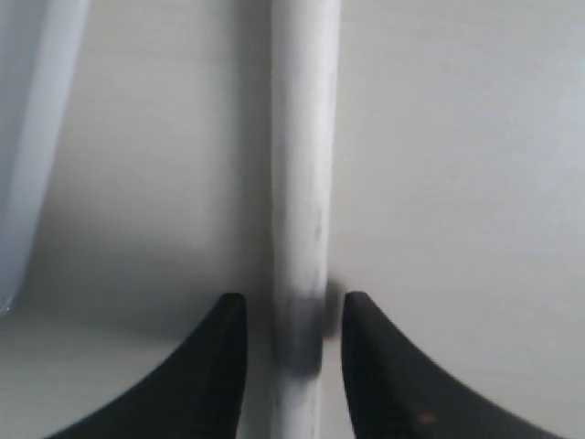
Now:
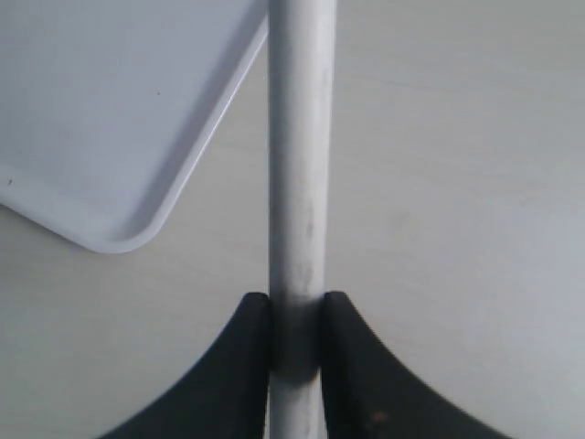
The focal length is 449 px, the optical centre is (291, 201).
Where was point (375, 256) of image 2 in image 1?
[513, 274]
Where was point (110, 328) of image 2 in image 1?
out of view
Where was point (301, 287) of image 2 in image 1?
moved
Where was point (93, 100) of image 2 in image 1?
out of view
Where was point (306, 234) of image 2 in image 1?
moved
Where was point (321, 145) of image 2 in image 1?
moved
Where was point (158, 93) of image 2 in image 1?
out of view
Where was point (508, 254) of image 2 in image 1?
out of view
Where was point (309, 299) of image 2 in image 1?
moved
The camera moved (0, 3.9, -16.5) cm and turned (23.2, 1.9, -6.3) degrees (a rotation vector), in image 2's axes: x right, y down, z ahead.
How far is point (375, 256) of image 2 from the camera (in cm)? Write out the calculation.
Match in image 1: (513, 274)
Lens distortion: small
Corrected for the turn = (513, 274) rotated by (-23.2, -1.9, 6.3) degrees = (511, 512)
Disparity in y = 512 - 256 = 256 px
Pixels from centre = 512 - 201 = 311 px
Depth = (focal length * move down - pixels from centre * move ahead) / disparity = (449 * 3.9 - 311 * (-16.5)) / 256 = (1751.1 - (-5131.5)) / 256 = 6882.6 / 256 = 26.9 cm
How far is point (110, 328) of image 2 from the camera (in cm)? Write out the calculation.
Match in image 1: out of view, so can't triangulate
Depth by eye ~ 26.0 cm
